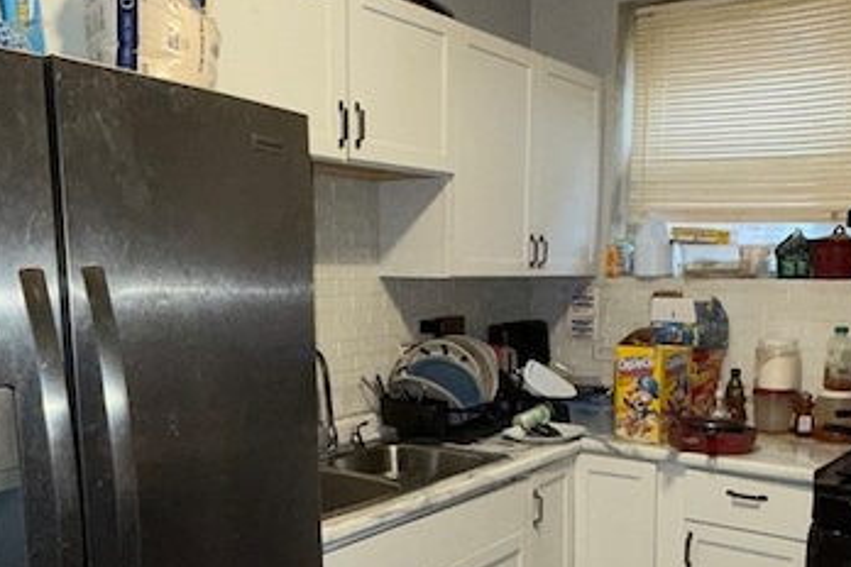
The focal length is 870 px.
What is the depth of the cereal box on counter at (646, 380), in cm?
268.4
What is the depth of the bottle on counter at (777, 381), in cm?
287.5
